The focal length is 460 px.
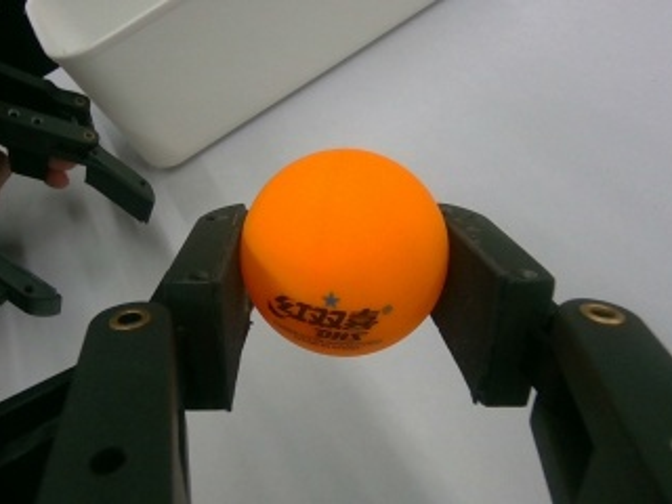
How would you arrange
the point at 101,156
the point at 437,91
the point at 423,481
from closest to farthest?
the point at 423,481
the point at 101,156
the point at 437,91

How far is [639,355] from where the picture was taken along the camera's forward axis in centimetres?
6.6

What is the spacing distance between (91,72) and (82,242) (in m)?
0.109

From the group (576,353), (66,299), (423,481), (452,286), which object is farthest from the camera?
(66,299)

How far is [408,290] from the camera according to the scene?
86mm

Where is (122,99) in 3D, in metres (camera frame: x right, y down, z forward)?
(-0.115, -0.082, 0.238)

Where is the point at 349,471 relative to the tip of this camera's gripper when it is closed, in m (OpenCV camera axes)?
(0.004, 0.080, 0.067)

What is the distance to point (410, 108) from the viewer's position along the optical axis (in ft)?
0.918

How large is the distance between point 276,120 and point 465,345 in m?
0.244

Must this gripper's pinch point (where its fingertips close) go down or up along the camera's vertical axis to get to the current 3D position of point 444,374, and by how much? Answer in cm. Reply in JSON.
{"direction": "down", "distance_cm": 4.4}

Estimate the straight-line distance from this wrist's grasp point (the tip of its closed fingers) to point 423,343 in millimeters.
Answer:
101

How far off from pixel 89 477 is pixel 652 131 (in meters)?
0.275

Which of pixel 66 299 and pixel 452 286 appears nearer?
pixel 452 286

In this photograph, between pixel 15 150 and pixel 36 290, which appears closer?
pixel 36 290

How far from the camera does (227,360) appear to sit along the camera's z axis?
0.259 ft

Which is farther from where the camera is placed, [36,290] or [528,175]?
[528,175]

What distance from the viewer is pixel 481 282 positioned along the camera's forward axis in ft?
0.270

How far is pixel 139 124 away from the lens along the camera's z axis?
0.256 m

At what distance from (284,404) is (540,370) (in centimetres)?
14.1

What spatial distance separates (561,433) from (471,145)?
0.206 m

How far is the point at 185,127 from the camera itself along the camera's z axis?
272 mm

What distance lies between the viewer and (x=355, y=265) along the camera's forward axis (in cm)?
8.2

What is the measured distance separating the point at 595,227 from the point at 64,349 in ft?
0.900

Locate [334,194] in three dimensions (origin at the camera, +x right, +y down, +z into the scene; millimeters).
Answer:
(0, -11, 88)

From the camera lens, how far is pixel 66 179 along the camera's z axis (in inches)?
9.65

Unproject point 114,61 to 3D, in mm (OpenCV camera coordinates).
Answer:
(-112, -96, 222)

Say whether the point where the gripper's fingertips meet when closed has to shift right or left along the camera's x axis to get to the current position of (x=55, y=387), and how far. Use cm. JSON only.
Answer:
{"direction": "left", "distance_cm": 4.4}
